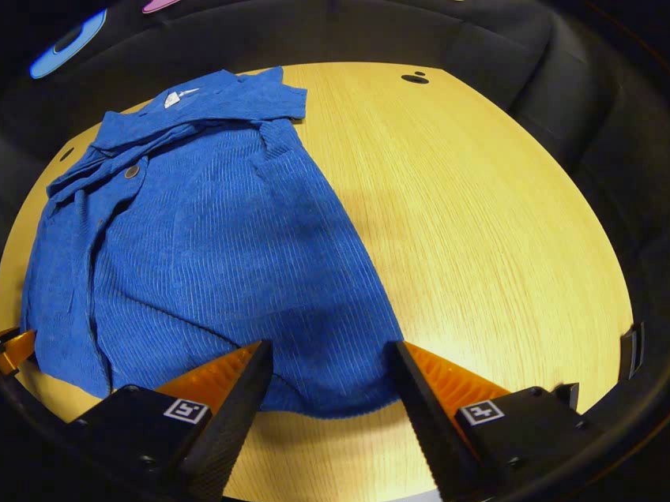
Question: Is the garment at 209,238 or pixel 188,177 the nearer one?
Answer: garment at 209,238

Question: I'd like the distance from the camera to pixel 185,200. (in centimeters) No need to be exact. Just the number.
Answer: 19

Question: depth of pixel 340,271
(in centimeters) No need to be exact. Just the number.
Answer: 16

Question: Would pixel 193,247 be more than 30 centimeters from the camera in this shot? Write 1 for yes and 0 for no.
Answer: 0

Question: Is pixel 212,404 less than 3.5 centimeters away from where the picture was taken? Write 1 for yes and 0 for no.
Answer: 0

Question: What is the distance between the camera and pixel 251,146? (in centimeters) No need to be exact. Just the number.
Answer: 23

